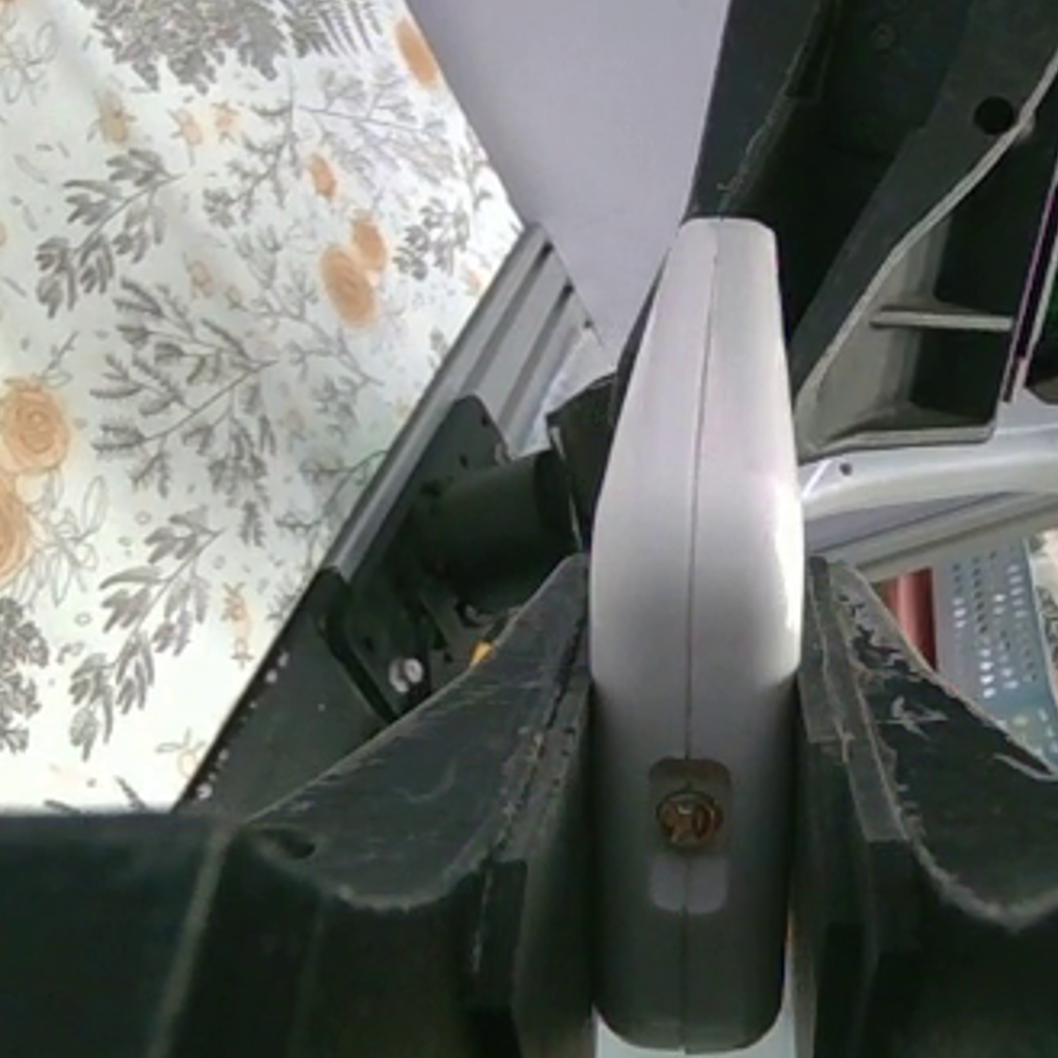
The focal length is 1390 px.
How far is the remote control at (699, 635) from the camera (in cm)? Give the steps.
True size ≈ 1.6 cm
Edges: (590, 635), (799, 635)
Size in the image = 799 - 590 = 209 px
Distance from the camera = focal length · true size / size in the image = 1390 · 1.6 / 209 = 10.6 cm
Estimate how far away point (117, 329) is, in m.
0.469
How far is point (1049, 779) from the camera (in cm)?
8.6
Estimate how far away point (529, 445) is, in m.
0.750
